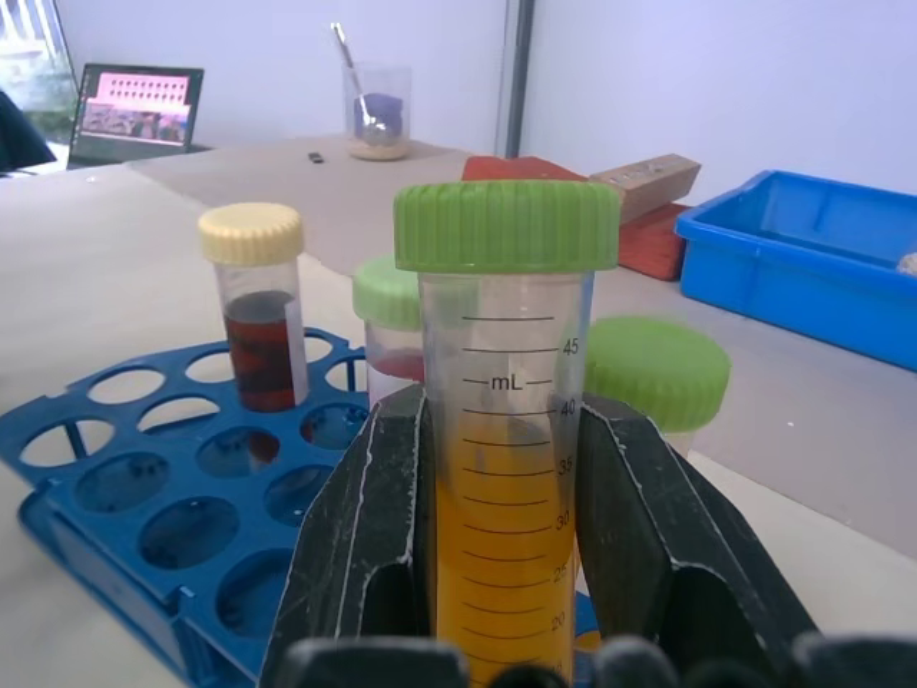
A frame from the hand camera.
Suppose a robot must pull the blue rack at (174, 523), not push it, so it lines up with the image centre. Which side of the blue rack at (174, 523) should the gripper hold, right or left? Answer in JSON. Answer: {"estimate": "right"}
The blue rack at (174, 523) would linger in the frame longest under a pan in which direction, left or right? Answer in JSON. Answer: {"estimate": "left"}
